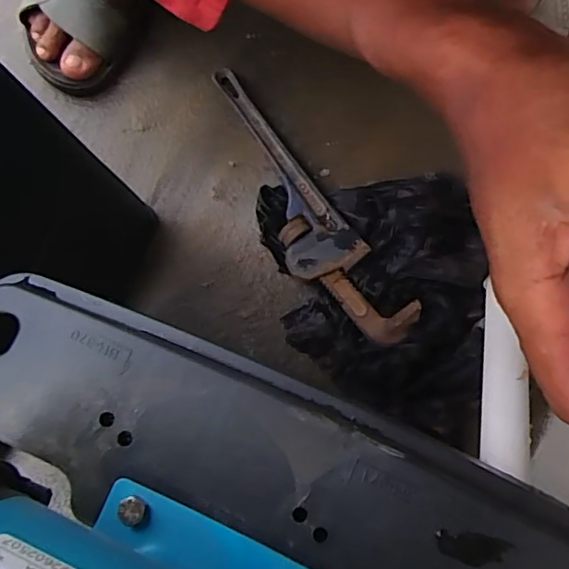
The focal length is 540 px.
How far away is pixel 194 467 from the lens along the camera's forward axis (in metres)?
0.211

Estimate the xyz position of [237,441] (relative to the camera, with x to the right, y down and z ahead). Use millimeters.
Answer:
(-18, 61, 211)

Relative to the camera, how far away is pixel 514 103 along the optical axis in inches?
6.29

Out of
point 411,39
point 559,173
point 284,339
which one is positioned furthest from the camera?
point 284,339

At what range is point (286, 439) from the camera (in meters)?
0.208

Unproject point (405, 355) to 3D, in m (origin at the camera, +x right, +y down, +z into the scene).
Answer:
(0.089, 0.052, 0.395)

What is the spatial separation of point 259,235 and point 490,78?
0.306 meters

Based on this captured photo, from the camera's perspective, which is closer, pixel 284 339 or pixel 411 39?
pixel 411 39

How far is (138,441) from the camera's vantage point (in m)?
0.211

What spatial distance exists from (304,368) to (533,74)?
12.61 inches

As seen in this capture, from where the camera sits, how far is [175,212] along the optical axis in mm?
467

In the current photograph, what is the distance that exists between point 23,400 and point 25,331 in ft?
0.091

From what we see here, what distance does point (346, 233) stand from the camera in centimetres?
43.1

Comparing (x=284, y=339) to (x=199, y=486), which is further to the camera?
(x=284, y=339)

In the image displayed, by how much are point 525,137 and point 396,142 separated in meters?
0.342

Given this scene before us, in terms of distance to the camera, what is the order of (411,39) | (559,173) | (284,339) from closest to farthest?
1. (559,173)
2. (411,39)
3. (284,339)

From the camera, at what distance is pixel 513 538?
194 millimetres

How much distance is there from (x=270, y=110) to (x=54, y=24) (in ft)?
0.664

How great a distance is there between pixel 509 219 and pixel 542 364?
49 mm

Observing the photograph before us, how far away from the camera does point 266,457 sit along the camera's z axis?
8.20 inches

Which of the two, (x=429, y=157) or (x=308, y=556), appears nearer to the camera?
(x=308, y=556)

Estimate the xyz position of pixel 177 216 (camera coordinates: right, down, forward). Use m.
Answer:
(-0.092, -0.059, 0.467)

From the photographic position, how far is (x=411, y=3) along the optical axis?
205 mm
